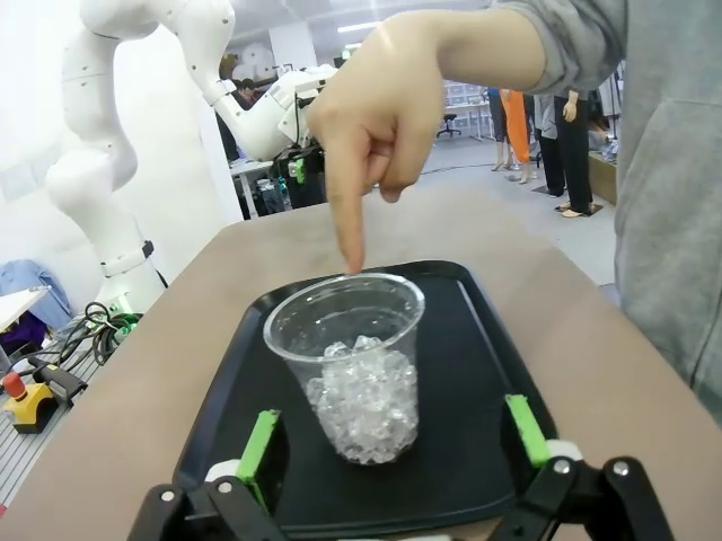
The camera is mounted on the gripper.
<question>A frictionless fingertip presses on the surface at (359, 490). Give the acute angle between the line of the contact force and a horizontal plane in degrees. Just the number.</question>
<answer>89</answer>
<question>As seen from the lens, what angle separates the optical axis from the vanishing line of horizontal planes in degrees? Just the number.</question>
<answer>24</answer>
